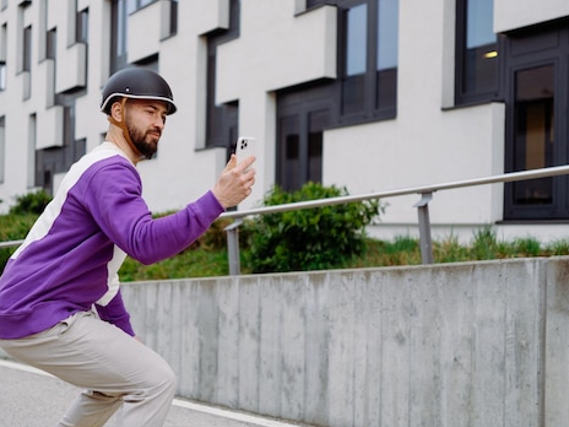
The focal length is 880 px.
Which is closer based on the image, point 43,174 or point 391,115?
point 391,115

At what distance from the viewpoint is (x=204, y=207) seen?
11.0 feet

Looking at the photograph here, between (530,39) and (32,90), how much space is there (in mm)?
21928

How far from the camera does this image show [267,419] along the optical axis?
7564mm

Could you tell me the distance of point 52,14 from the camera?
94.3ft

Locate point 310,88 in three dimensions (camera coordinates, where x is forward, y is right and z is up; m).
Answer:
(16.09, 0.48, 2.26)

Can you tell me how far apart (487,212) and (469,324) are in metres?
5.72

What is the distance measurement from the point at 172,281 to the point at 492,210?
15.6ft

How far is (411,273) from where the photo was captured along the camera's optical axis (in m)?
6.57

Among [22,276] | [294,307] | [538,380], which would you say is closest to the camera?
[22,276]

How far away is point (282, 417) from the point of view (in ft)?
24.9

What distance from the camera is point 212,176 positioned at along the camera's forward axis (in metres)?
18.5

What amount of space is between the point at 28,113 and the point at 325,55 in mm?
18171

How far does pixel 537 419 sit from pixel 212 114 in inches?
573

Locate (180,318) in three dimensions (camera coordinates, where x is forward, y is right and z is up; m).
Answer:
(8.84, -1.04, -1.05)

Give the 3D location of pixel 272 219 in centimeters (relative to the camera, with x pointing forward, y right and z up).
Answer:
(1044, -14, -7)

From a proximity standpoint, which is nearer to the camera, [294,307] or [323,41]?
[294,307]

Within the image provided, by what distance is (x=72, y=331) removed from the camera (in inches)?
141

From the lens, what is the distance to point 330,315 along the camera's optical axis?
719 cm

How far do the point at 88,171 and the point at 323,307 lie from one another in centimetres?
401

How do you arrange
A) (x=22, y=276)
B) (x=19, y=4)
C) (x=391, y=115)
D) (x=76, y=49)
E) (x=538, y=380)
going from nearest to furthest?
1. (x=22, y=276)
2. (x=538, y=380)
3. (x=391, y=115)
4. (x=76, y=49)
5. (x=19, y=4)

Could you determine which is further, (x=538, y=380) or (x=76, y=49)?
(x=76, y=49)

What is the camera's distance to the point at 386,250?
9993 mm
